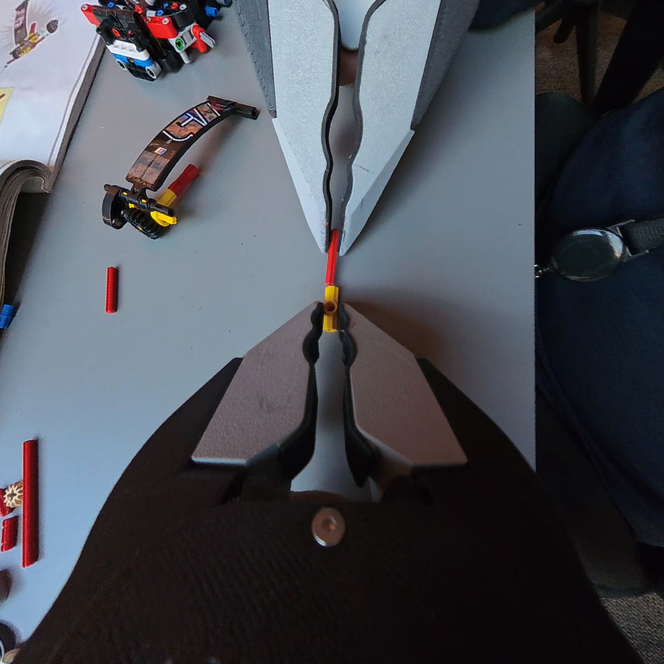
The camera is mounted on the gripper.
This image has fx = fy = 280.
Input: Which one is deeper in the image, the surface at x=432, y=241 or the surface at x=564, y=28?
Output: surface at x=564, y=28
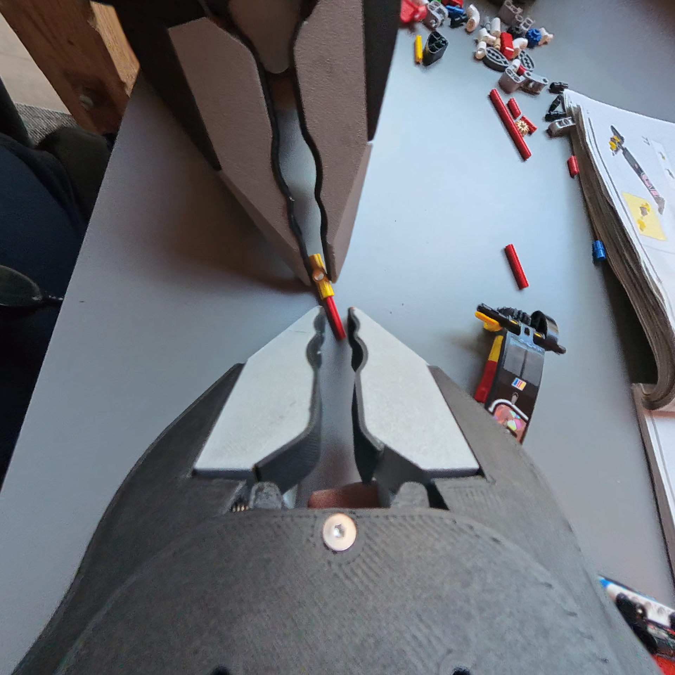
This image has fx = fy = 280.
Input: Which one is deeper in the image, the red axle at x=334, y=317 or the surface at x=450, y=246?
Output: surface at x=450, y=246
